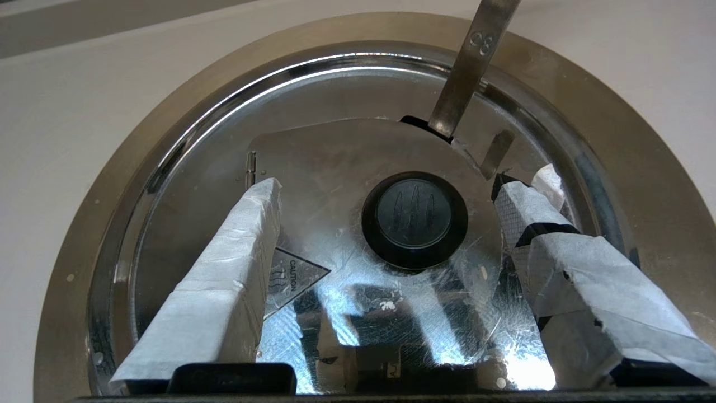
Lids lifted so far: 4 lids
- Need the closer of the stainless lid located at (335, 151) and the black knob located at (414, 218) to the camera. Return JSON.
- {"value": "black knob"}
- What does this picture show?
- It shows a round stainless steel fixture set in a pale surface, covered by a metal lid with a black knob, with two tape-wrapped gripper fingers reaching over it.
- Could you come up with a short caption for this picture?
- A gripper with wrapped fingers hovers over a shiny metal lid with a black knob.
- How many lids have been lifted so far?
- So far, 4 lids have been lifted.
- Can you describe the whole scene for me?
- A round metal fixture with a wide rim sits in a pale counter, and its lid has a black knob and a triangular caution label. A flat metal handle sticks up through a notch at the lid's edge. Two gripper fingers wrapped in whitish tape reach in from the bottom, and light glints off the scratched metal.
